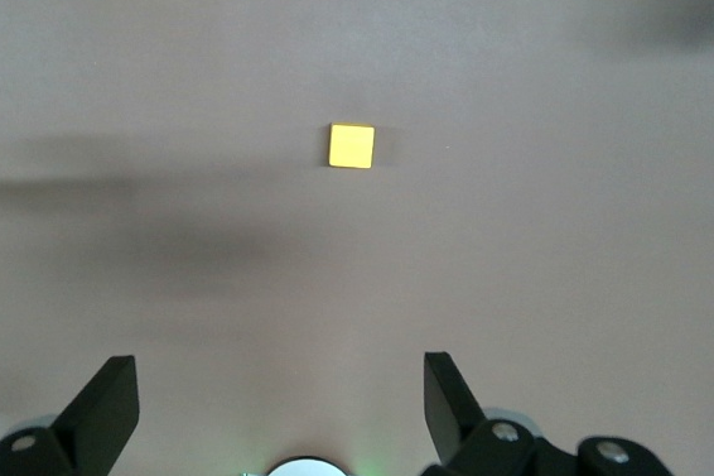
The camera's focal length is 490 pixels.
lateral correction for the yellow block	Right.
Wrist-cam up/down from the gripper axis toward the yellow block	Up.
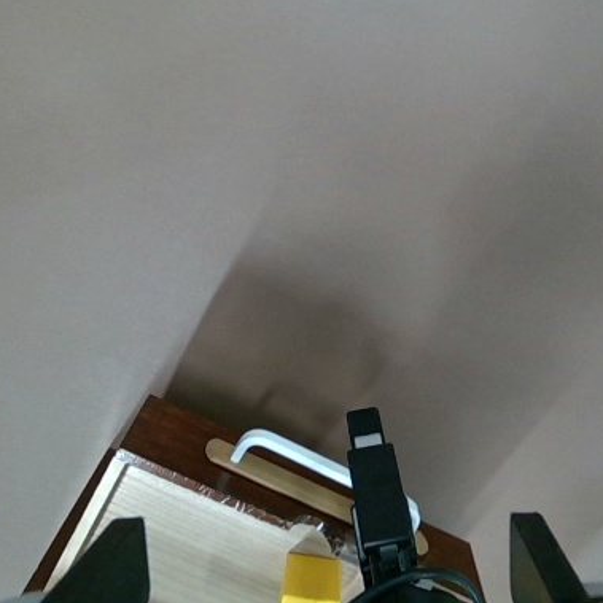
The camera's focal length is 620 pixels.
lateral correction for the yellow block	Left.
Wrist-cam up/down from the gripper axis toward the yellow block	Down.
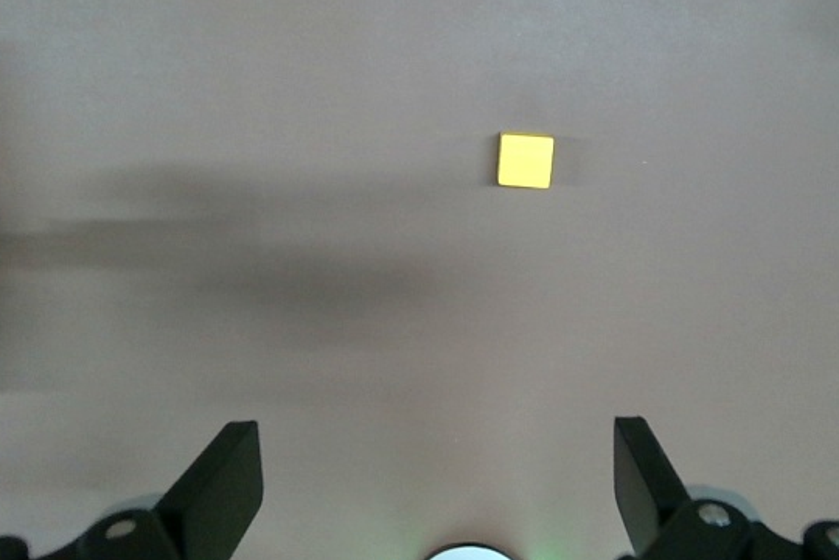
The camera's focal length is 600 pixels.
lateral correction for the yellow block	Right.
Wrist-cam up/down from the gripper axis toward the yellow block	Up.
